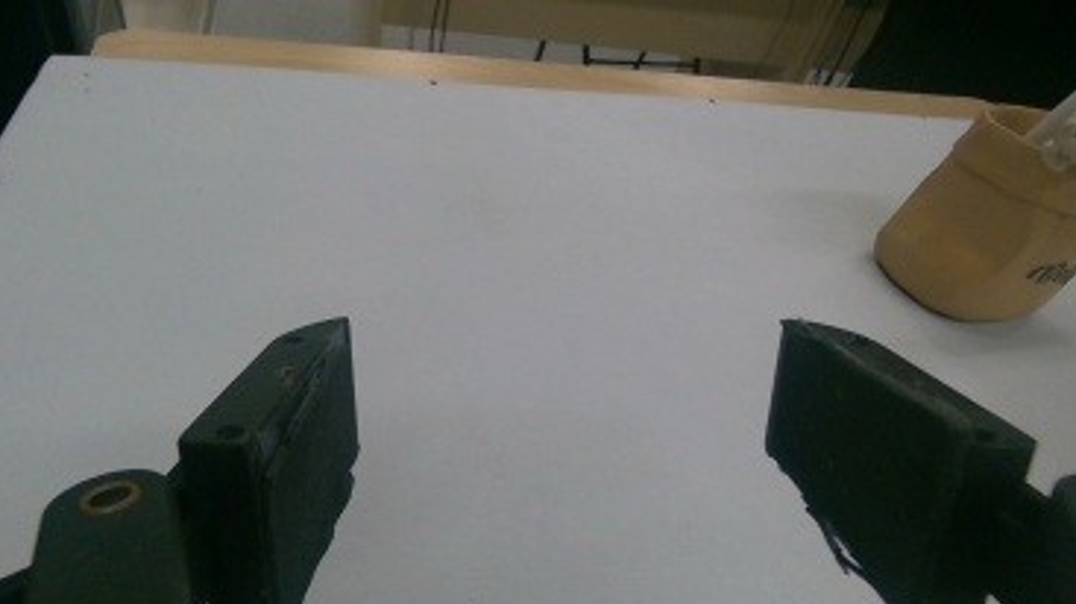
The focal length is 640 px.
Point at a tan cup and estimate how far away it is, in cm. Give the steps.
Pixel: (1001, 227)
Edge pixels: (940, 168), (1060, 289)
Size in the image = √((1060 − 940)² + (289 − 168)²) = 170 px
Real size ≈ 7.5 cm
Distance from the camera = focal length × real size ÷ size in the image = 640 × 7.5 ÷ 170 = 28.2 cm
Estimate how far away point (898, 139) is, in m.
0.467
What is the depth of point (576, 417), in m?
0.214
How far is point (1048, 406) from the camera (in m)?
0.264
